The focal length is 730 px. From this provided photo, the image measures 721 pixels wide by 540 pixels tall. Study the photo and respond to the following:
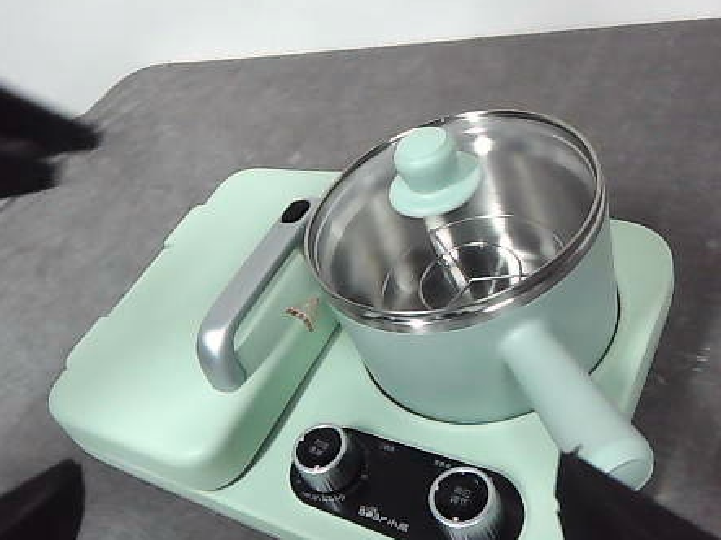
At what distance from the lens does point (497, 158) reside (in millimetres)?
417

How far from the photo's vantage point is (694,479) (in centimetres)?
39.6

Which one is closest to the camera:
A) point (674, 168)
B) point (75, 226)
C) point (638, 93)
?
point (674, 168)

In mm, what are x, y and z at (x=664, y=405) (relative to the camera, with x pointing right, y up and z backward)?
(174, -79, -431)

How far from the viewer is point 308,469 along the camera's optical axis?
392 millimetres

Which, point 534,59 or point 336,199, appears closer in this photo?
point 336,199

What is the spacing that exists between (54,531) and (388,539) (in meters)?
0.28

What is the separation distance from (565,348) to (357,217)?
0.481 ft

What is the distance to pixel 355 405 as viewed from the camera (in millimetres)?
436

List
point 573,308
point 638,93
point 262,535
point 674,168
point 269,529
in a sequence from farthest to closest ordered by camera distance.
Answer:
point 638,93
point 674,168
point 262,535
point 269,529
point 573,308

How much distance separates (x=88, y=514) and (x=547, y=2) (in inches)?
24.63

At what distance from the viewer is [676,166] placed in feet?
1.85

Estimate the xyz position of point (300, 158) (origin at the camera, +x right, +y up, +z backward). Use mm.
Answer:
(-62, 115, -761)

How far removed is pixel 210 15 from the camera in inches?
37.89

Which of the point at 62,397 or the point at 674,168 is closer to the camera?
the point at 62,397

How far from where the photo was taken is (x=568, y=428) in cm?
30.8

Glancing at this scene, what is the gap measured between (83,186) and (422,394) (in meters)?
0.64

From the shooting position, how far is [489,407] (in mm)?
385

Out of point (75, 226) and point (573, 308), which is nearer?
point (573, 308)

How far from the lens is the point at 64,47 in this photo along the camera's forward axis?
114.2 cm

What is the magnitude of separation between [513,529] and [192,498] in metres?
0.20

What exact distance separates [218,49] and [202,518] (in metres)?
0.70

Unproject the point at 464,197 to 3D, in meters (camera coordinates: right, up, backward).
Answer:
(0.051, 0.035, -0.365)
